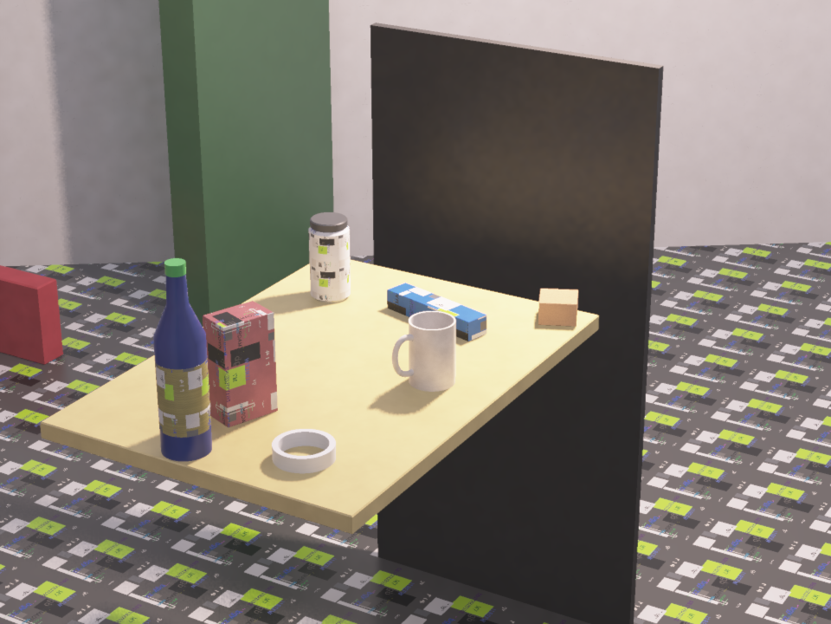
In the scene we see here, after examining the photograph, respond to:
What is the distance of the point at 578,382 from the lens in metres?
3.41

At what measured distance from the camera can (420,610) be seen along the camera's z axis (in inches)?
143.65

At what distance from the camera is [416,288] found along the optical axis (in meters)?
3.13

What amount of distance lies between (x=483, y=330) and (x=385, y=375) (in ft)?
0.74

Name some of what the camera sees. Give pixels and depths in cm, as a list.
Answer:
- box [241,363]: 270.1 cm
- bottle [182,373]: 257.2 cm

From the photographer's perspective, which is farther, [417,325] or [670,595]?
[670,595]

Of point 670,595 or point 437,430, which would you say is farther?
point 670,595

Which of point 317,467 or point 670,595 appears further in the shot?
point 670,595

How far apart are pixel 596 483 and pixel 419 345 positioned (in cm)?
79.6

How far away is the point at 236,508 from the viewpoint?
4.03 m

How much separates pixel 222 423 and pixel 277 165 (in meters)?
2.32

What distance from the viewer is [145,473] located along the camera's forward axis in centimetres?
418.1

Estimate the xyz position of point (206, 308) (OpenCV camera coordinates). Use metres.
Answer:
(-0.567, -0.008, 4.844)

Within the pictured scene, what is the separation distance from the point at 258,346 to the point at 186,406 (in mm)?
174

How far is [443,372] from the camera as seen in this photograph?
282.9 cm

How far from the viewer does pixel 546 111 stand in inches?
127.48

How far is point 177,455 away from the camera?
8.614 feet

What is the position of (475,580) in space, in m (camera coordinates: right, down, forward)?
(0.125, 0.558, 3.719)
